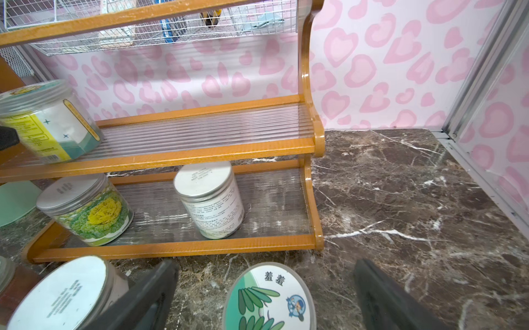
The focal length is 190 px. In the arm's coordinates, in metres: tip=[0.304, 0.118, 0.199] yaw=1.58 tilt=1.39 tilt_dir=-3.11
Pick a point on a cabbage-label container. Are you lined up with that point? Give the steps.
Cabbage-label container: pixel (81, 201)
Where the gripper would land if lowered vertically: below the image
Error right in the image ≈ -0.285 m
Error up in the image ≈ 0.143 m
Image right, in the arm's axes = (cos(yaw), sin(yaw)) = (cos(1.58), sin(1.58)) = (-0.009, 1.000)
Image up, in the arm's axes = (-sin(yaw), cos(yaw)) = (-1.000, -0.009)
Move = error right · image right + error up · image up = -0.285 · (-0.009, 1.000) + 0.143 · (-1.000, -0.009) = (-0.140, -0.286) m
New position = tip + move = (0.304, 0.118) + (-0.140, -0.286) = (0.164, -0.168) m
Length of the move = √((-0.140)² + (-0.286)²) = 0.318 m
Lined up (within 0.02 m)? 0.318 ≥ 0.02, so no
